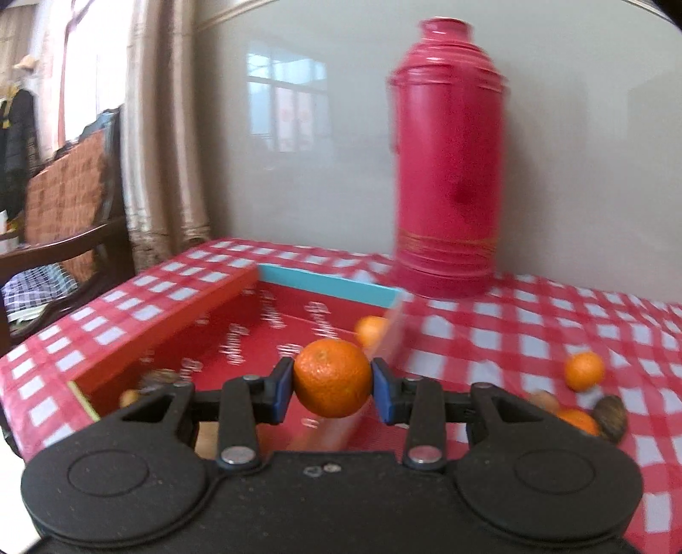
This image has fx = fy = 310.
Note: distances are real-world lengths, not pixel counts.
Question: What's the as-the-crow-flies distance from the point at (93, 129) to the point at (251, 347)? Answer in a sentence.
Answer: From the point at (93, 129) to the point at (251, 347) it is 1.015 m.

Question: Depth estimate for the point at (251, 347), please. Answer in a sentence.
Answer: The point at (251, 347) lies at roughly 0.301 m from the camera.

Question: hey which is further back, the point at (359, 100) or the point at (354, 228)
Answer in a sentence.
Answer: Between the point at (354, 228) and the point at (359, 100), the one that lies farther from the camera is the point at (354, 228).

